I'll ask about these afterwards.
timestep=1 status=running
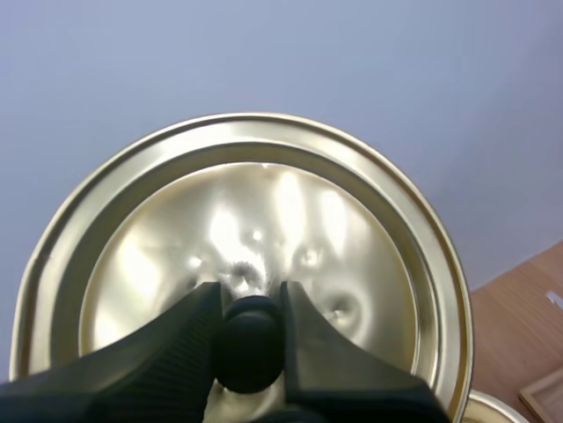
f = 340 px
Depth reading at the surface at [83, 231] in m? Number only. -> 0.143
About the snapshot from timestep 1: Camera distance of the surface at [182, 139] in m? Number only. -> 0.151
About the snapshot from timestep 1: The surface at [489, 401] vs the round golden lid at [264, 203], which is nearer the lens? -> round golden lid at [264, 203]
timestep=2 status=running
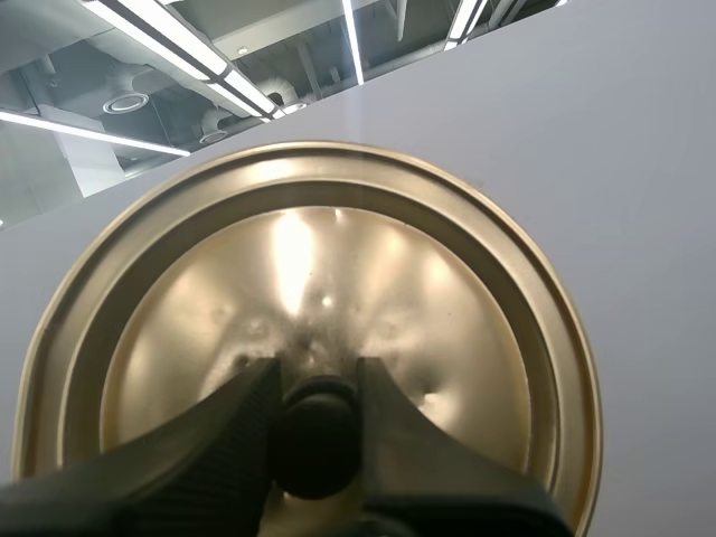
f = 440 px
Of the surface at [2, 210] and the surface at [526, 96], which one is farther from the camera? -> surface at [2, 210]
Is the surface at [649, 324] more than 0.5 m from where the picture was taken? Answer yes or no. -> No
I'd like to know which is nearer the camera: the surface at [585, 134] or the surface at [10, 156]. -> surface at [585, 134]
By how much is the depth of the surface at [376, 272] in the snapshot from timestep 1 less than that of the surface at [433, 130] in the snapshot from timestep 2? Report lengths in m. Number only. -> 0.202
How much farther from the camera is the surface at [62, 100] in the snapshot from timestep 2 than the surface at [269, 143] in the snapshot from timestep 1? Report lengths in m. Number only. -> 1.635
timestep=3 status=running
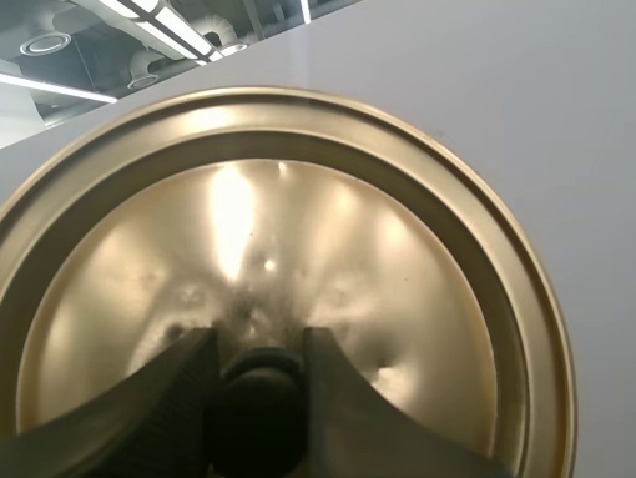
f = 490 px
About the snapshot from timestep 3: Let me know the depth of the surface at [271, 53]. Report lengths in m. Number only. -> 0.357
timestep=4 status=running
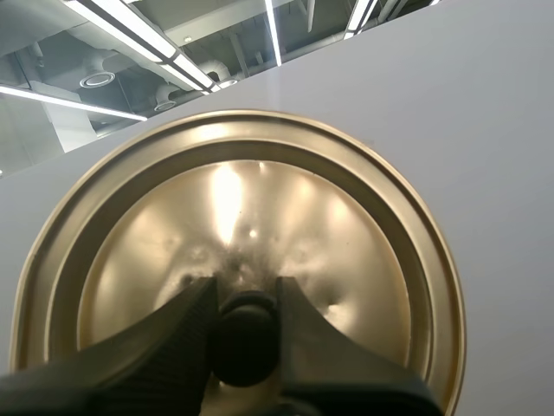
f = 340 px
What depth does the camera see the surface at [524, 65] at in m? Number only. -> 0.349
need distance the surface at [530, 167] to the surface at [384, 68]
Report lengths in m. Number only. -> 0.176
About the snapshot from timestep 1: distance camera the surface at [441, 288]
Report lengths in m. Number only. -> 0.143
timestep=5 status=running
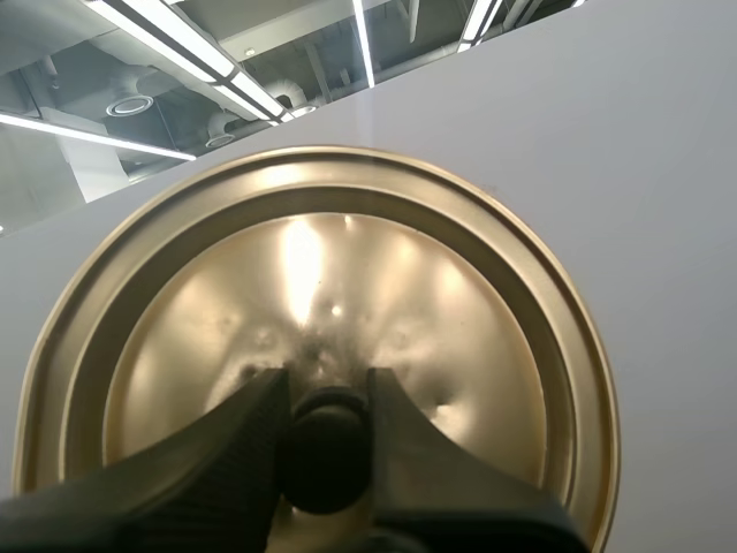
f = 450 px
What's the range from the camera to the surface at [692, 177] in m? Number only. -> 0.337
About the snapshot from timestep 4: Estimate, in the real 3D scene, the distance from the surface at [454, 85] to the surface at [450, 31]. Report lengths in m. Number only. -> 0.065
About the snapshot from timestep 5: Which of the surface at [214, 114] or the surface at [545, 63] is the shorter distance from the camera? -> surface at [545, 63]
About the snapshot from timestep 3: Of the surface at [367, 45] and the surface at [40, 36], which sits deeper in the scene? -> surface at [40, 36]
